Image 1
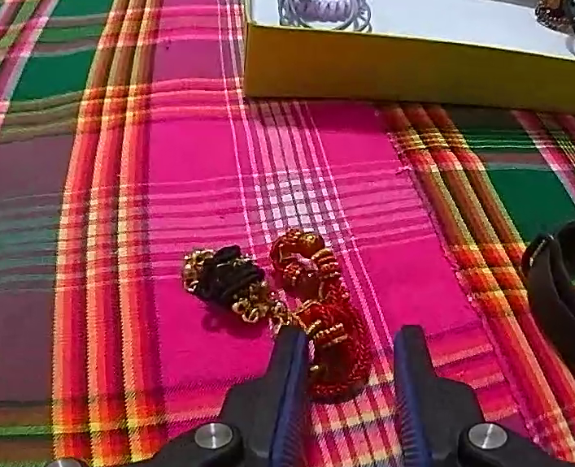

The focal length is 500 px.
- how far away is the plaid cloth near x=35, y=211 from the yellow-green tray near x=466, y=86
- approximately 18.3 centimetres
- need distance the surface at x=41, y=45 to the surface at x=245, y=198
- approximately 15.4 centimetres
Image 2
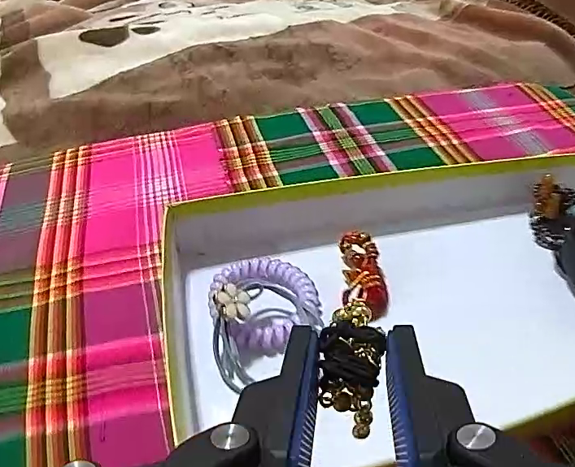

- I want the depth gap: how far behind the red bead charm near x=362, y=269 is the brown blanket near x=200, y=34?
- approximately 42.9 centimetres
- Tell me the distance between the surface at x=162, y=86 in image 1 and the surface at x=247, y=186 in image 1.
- approximately 7.1 centimetres
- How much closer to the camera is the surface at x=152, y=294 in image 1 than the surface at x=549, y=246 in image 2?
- 11.2 centimetres
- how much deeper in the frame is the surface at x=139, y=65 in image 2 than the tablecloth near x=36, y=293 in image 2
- approximately 35.8 centimetres
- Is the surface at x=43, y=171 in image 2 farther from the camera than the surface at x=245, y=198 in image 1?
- yep
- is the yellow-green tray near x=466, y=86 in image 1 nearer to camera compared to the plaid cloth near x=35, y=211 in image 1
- nope
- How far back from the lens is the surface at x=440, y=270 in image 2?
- approximately 25.2 centimetres
